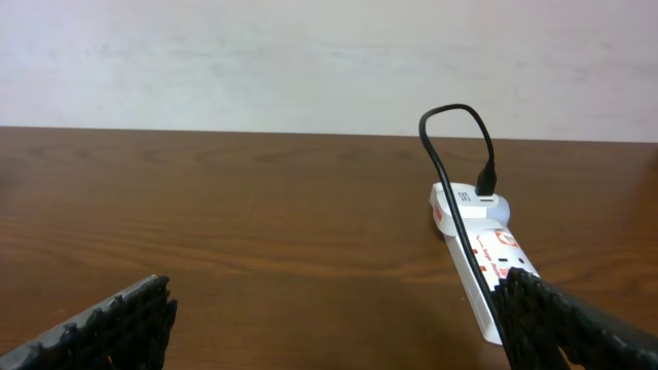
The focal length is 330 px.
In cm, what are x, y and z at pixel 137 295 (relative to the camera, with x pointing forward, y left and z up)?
(8.2, 4.7, -2.8)

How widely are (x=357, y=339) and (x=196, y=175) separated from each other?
33.6cm

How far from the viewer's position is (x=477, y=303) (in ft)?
0.91

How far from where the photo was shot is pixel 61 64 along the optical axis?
1.879 ft

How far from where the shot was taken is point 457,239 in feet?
1.09

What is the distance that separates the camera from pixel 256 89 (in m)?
0.58

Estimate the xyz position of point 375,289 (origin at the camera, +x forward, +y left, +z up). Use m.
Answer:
(0.305, -0.045, -0.097)

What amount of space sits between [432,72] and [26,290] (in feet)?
1.94

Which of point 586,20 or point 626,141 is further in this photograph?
point 626,141

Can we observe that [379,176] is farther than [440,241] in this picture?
Yes

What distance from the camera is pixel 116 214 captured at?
0.40m

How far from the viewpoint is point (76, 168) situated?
506 mm

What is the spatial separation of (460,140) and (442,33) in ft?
0.60

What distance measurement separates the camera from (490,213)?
12.67 inches

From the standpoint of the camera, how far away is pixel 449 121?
59.8 cm

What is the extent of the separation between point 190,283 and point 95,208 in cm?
20.4

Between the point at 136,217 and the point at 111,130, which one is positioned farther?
the point at 111,130
